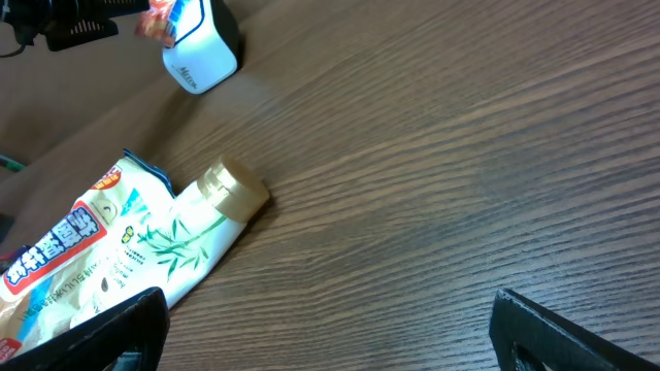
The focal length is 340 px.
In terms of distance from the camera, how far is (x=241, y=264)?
242mm

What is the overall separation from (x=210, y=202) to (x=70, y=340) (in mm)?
168

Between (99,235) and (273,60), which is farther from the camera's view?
(273,60)

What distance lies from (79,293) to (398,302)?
0.279 meters

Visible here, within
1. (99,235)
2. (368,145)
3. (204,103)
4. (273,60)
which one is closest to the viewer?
(368,145)

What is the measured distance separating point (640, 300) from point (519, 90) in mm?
125

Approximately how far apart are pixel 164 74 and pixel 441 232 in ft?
1.985

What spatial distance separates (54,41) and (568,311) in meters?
0.504

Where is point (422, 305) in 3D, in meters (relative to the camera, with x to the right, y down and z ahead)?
(0.046, 0.059, 0.163)

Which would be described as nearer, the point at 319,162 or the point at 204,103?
the point at 319,162

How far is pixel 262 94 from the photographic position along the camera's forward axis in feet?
1.200

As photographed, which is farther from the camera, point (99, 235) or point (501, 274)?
point (99, 235)

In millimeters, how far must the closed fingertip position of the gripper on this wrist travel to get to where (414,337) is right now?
83

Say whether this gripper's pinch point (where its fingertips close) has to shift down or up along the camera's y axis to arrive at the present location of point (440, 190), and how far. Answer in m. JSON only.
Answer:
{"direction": "up", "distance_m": 0.031}

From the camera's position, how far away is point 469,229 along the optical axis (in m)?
0.170

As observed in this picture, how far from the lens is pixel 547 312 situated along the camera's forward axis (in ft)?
0.249

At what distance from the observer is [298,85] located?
1.100 feet

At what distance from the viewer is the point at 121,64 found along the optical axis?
24.26 inches

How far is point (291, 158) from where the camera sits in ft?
0.912

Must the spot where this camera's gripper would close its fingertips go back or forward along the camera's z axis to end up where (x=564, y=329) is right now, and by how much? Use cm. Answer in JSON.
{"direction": "back", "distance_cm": 2.7}

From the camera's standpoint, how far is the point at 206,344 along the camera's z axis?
22.0cm

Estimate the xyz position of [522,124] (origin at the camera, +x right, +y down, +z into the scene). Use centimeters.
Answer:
(10.9, -3.3, 18.6)

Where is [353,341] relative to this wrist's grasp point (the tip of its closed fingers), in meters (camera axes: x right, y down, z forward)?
(0.014, 0.046, 0.076)

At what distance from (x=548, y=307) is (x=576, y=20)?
0.583ft

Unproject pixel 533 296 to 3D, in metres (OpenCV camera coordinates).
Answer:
(0.088, 0.048, 0.141)

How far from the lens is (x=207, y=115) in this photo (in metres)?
0.411

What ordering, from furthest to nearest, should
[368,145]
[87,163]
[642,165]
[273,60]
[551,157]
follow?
[87,163], [273,60], [368,145], [551,157], [642,165]
